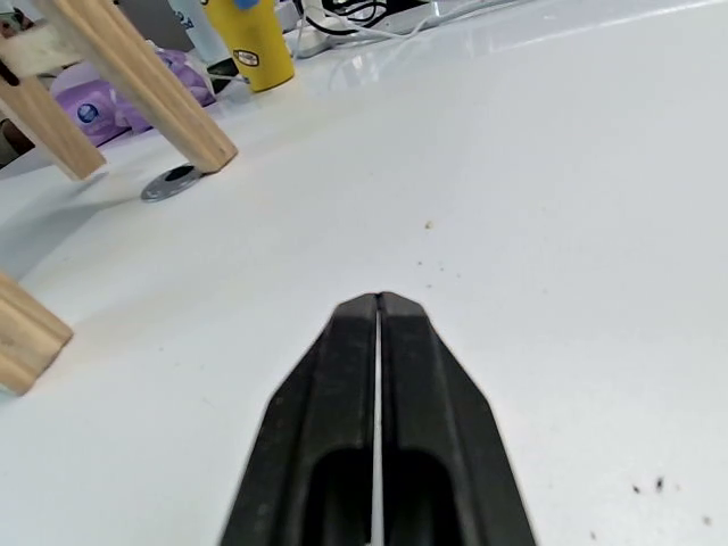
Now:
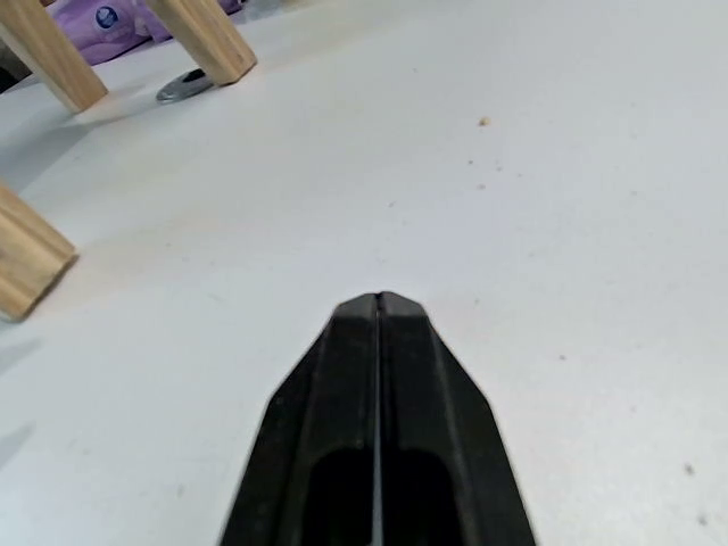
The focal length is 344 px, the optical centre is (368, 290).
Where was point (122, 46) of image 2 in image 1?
[103, 136]
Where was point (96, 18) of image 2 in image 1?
[77, 114]
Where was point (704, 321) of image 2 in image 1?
[600, 401]
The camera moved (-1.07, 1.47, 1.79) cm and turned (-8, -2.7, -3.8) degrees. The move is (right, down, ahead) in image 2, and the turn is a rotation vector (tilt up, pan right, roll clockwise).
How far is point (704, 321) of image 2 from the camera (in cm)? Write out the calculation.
In image 1: (600, 401)
Lens distortion: small
With the camera's turn undone = (600, 401) rotated by (8, 2.7, 3.8) degrees = (609, 368)
Shift in x = 609 − 704 = -95 px
Pixels from centre = 609 − 368 = 241 px
Depth = (focal length × move right − pixels from centre × move ahead) ÷ shift = (344 × (-1.07) − 241 × 1.79) ÷ (-95) = (-368.08 − 431.39) ÷ (-95) = -799.47 ÷ (-95) = 8.4 cm
